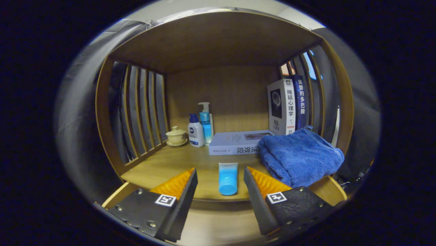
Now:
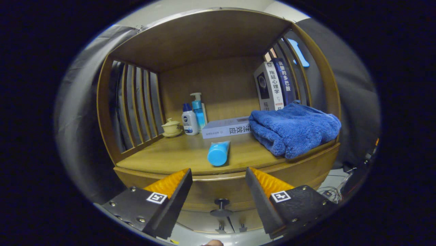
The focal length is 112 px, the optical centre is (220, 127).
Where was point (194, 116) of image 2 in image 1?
[201, 128]
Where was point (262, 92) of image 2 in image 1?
[274, 109]
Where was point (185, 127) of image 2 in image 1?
[191, 138]
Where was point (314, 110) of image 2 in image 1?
[324, 142]
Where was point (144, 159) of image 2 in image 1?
[149, 174]
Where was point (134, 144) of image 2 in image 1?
[136, 152]
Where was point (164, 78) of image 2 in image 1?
[171, 80]
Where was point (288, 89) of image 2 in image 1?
[302, 112]
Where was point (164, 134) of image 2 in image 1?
[168, 142]
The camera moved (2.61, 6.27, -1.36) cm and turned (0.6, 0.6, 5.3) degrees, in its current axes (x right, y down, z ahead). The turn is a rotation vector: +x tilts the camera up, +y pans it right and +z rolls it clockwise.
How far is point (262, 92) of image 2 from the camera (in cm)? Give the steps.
Same point in image 1: (274, 109)
Lens distortion: too large to triangulate
Depth ≈ 39.0 cm
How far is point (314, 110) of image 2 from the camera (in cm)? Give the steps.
Same point in image 1: (324, 142)
Lens distortion: too large to triangulate
Depth ≈ 18.4 cm
